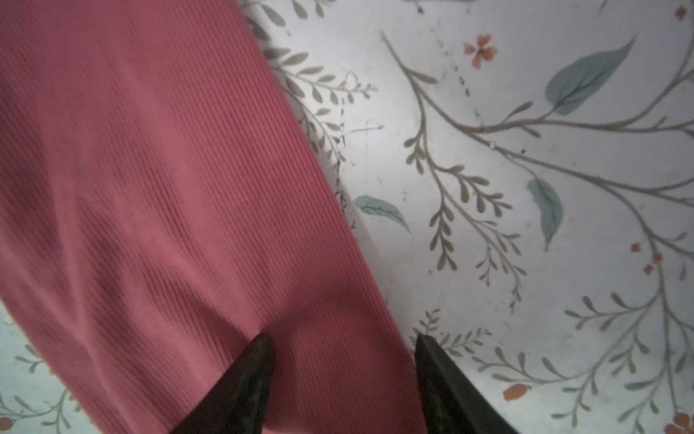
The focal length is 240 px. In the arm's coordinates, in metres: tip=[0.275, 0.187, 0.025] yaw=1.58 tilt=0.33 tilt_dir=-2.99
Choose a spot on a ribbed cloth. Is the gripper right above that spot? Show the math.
Ribbed cloth: pixel (176, 241)
Going straight down, the gripper lands at: (343, 329)
Error right in the image: about -0.063 m
Error up in the image: about 0.040 m
Image right, in the arm's axes = (cos(yaw), sin(yaw)) = (cos(1.58), sin(1.58)) = (-0.009, 1.000)
Image up, in the arm's axes = (-sin(yaw), cos(yaw)) = (-1.000, -0.009)
Move = error right * image right + error up * image up = -0.063 * (-0.009, 1.000) + 0.040 * (-1.000, -0.009) = (-0.039, -0.063) m
New position = tip + move = (0.275, 0.187) + (-0.039, -0.063) = (0.236, 0.124) m
Length of the move = sqrt((-0.039)^2 + (-0.063)^2) = 0.074 m
Lined up (within 0.02 m)? 0.074 >= 0.02, so no
